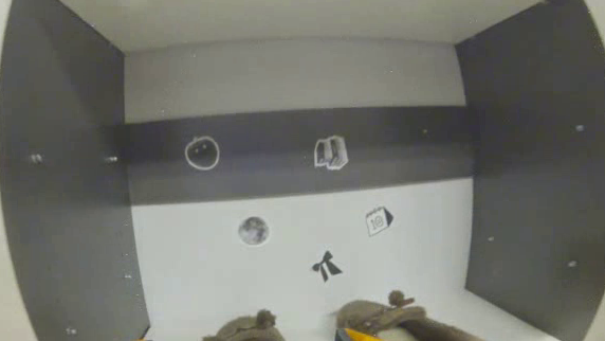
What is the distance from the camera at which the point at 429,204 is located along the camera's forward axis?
1.512 feet

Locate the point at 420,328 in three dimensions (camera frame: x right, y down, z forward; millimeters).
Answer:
(127, 176, 293)

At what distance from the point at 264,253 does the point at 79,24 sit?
38.2cm

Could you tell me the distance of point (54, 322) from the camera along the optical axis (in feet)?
0.60

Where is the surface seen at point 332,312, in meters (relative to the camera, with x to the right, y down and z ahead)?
(0.050, 0.223, 0.433)

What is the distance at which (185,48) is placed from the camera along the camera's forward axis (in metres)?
0.42

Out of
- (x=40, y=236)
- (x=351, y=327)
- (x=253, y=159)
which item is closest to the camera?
(x=40, y=236)

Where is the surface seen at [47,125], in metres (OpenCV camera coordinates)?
(-0.199, -0.042, 0.209)

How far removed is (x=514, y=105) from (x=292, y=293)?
416 millimetres

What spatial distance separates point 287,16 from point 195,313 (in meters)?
0.46

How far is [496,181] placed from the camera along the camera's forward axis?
0.44 meters

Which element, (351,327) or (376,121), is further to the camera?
(376,121)

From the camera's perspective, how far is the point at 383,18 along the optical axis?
37.9 centimetres

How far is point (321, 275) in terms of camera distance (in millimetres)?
434

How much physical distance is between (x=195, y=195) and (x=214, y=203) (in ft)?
0.09

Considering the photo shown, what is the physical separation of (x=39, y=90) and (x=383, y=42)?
0.44 m

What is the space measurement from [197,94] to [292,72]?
0.434 ft

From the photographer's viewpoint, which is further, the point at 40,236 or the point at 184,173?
the point at 184,173

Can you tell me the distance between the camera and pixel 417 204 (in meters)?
0.46

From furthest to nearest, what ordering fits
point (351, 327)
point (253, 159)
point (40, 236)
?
point (253, 159) → point (351, 327) → point (40, 236)

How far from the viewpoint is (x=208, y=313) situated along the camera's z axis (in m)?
0.41

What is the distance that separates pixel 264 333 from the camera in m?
0.30
